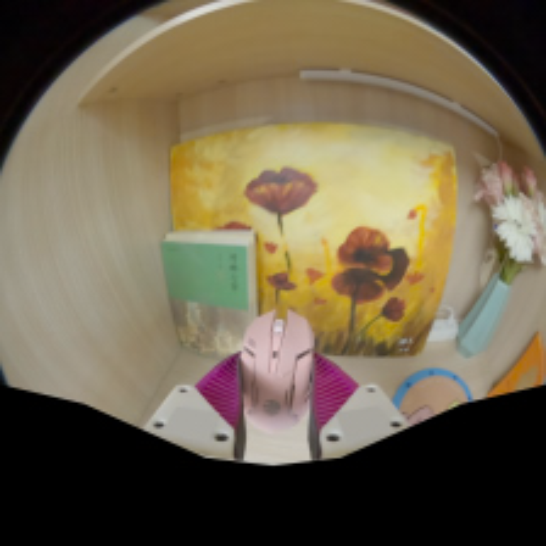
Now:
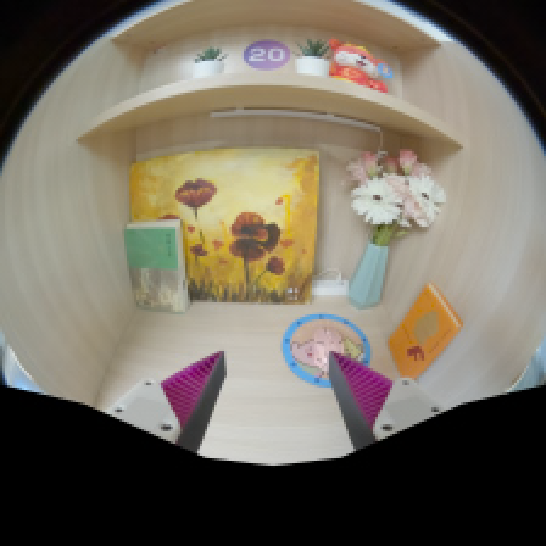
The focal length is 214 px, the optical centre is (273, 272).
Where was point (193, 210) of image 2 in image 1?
[276, 218]
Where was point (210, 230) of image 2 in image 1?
[303, 252]
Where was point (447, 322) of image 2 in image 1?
out of view
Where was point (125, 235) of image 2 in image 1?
[163, 251]
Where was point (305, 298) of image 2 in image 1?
[417, 349]
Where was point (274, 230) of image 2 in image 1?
[401, 258]
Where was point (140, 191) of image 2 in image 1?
[186, 185]
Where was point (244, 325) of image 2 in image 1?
hidden
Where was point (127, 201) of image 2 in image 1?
[167, 199]
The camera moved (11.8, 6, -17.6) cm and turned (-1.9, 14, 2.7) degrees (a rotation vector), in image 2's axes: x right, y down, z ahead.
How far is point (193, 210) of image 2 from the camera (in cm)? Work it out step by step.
Same point in image 1: (276, 218)
Lens distortion: too large to triangulate
Depth by eye ≈ 48.0 cm
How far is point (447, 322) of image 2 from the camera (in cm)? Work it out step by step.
Same point in image 1: out of view, so can't triangulate
Depth by eye ≈ 28.3 cm
